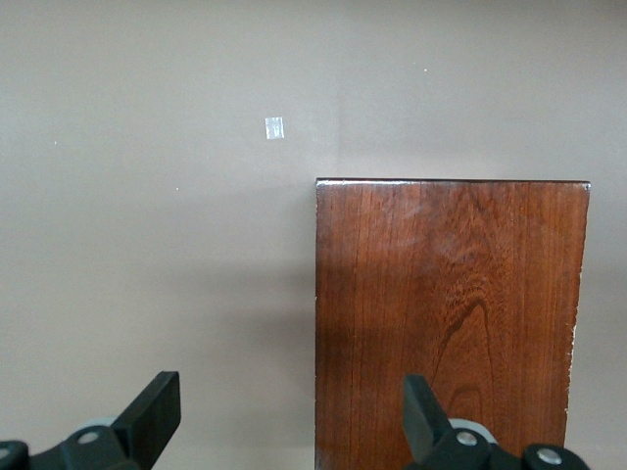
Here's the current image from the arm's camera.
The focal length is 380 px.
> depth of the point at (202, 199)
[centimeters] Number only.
55.5
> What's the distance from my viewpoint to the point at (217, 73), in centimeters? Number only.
53.2
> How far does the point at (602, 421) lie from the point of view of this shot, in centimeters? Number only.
61.2
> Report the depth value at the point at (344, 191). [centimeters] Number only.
34.8
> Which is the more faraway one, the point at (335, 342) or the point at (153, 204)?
point at (153, 204)
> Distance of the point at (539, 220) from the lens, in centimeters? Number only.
35.3
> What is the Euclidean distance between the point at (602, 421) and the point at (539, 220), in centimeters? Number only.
48.0
